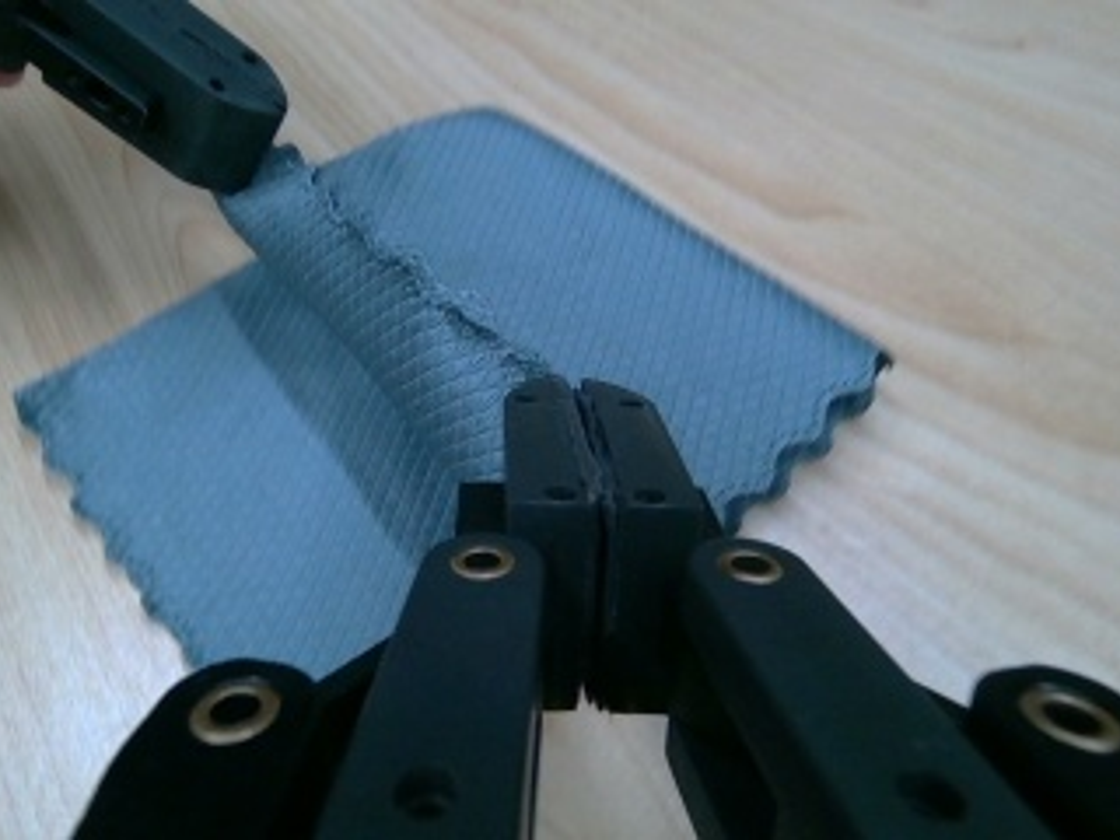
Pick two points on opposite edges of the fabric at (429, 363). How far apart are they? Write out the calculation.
Actual span ≈ 14.6 cm
Edges: (74, 496), (730, 252)
Apparent span = sqrt((730 - 74)^2 + (496 - 252)^2) = 700 px
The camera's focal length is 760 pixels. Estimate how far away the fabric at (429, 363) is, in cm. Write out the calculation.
Depth = focal length * actual span / apparent span = 760 * 14.6 / 700 = 15.9 cm
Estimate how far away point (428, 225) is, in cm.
17.2
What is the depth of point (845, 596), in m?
0.13
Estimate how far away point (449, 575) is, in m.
0.07
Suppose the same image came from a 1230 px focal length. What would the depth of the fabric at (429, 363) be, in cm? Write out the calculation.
Depth = focal length * actual span / apparent span = 1230 * 14.6 / 700 = 25.7 cm
